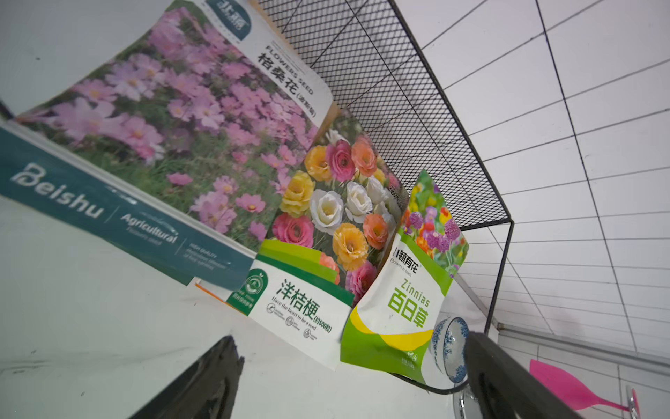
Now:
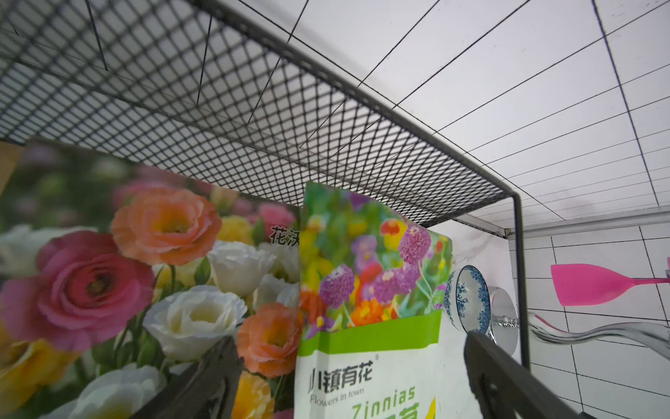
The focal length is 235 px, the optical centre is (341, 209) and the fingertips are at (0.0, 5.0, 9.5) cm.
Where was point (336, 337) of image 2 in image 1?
[409, 240]
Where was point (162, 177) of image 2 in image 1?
[367, 140]
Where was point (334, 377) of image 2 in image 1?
[404, 256]
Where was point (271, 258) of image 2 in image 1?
[386, 197]
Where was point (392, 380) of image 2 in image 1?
[422, 284]
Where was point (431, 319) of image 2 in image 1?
[446, 276]
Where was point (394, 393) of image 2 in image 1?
[420, 293]
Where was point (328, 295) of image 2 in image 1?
[412, 220]
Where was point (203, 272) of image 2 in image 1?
[365, 182]
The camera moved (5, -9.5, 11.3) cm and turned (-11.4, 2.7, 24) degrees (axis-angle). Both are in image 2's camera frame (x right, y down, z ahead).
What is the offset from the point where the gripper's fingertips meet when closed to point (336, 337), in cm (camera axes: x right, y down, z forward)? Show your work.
In image 1: (409, 240)
Lens distortion: small
With the camera's turn undone = (409, 240) rotated by (11.4, -2.7, -24) degrees = (395, 166)
Parallax in y = 166 − 337 = -171 px
Pixels from centre = 166 − 209 = -43 px
Depth = (focal length × move down − pixels from centre × move ahead) / parallax = (235 × (-9.5) − (-43) × 11.3) / (-171) = (-2232.5 − (-485.9)) / (-171) = -1746.6 / (-171) = 10.2 cm
Right of the camera ≈ -0.2 cm
Down from the camera ≈ 5.2 cm
Offset = (right, down, depth) − fingertips = (-0.2, 5.2, 10.2) − (0.0, 5.0, 9.5) = (-0.2, 0.2, 0.7) cm
Would the fingertips close on that exact spot? maybe
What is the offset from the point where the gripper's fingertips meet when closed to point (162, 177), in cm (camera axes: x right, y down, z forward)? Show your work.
In image 1: (367, 140)
Lens distortion: small
With the camera's turn undone = (367, 140) rotated by (11.4, -2.7, -24) degrees = (315, 84)
Parallax in x = 315 − 162 = 153 px
Pixels from centre = 315 − 341 = -26 px
Depth = (focal length × move right − pixels from centre × move ahead) / parallax = (235 × 5 − (-26) × 11.3) / 153 = (1175 − (-293.8)) / 153 = 1468.8 / 153 = 9.6 cm
Right of the camera = (x − centre x) × depth / focal length = (162 − 341) × 9.6 / 235 = -7.3 cm
Down from the camera = (y − centre y) × depth / focal length = (177 − 209) × 9.6 / 235 = -1.3 cm
Offset = (right, down, depth) − fingertips = (-7.3, -1.3, 9.6) − (0.0, 5.0, 9.5) = (-7.3, -6.3, 0.1) cm
Would the fingertips close on that exact spot? no
